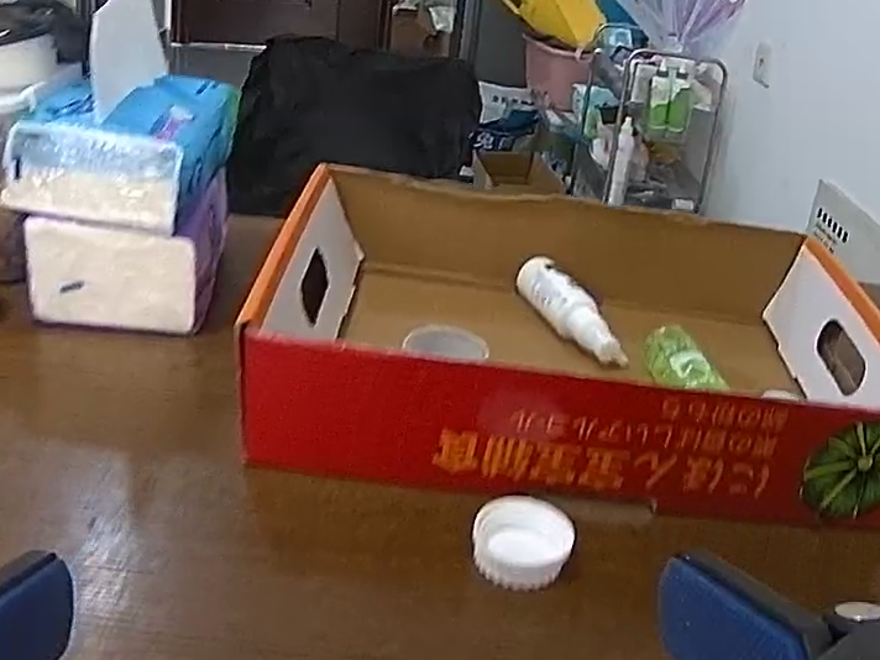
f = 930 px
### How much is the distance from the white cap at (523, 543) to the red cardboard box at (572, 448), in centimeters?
5.3 centimeters

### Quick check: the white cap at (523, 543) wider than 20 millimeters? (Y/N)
Y

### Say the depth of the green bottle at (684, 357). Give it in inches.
Estimated at 18.9 inches.

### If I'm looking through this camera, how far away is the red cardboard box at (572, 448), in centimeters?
Looks like 39.3 centimeters.

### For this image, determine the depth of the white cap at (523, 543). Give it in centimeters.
About 36.3 centimeters.

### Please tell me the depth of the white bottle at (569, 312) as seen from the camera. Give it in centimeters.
It's 53.5 centimeters away.

